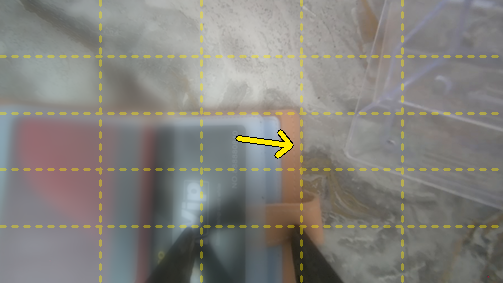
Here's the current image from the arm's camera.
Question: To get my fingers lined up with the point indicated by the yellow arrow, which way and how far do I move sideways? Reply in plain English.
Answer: Compared with the fingertips, the point indicated by the yellow arrow sits off to the side by 2.4 cm right.

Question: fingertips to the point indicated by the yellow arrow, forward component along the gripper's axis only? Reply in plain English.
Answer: In the pointing direction, the distance still to close between the jaws and the point indicated by the yellow arrow is 2.6 cm.

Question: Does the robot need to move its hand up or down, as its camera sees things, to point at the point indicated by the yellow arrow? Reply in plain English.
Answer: For pointing at the point indicated by the yellow arrow, the required shift in the wrist image is up.

